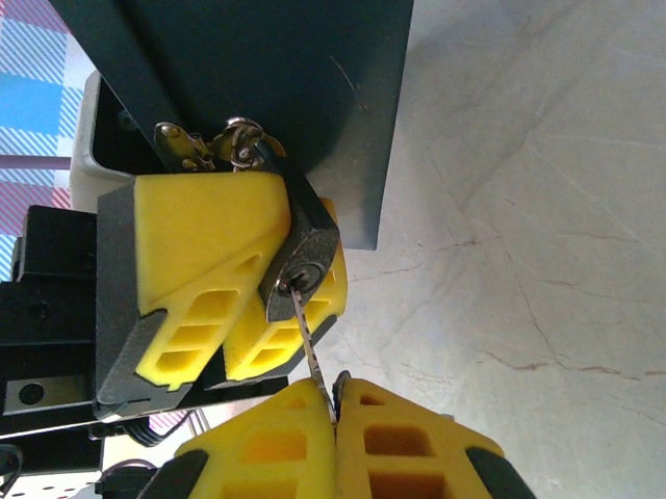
[request] Depth to the small dark-grey padlock at [304, 261], please. Round it.
[reply] The distance from the camera to the small dark-grey padlock at [304, 261] is 9 cm.
[request] Range to the spot at pixel [330, 220]? Round it.
[reply] In this image, the depth of the spot at pixel [330, 220] is roughly 9 cm.
[request] Tell me which of the spot at pixel [261, 445] and the spot at pixel [138, 157] sits nearer to the lens.
[reply] Measured from the camera, the closer of the spot at pixel [261, 445] and the spot at pixel [138, 157] is the spot at pixel [261, 445].
[request] If you measured from the camera, how much farther would the spot at pixel [451, 120] be than the spot at pixel [160, 96]? Round it.
[reply] Taking the spot at pixel [160, 96] as the reference, the spot at pixel [451, 120] is farther away by 9 cm.
[request] How far is the small dark-grey padlock at [304, 261] to the spot at pixel [451, 120]? Round it.
[reply] The small dark-grey padlock at [304, 261] and the spot at pixel [451, 120] sit about 13 cm from each other.
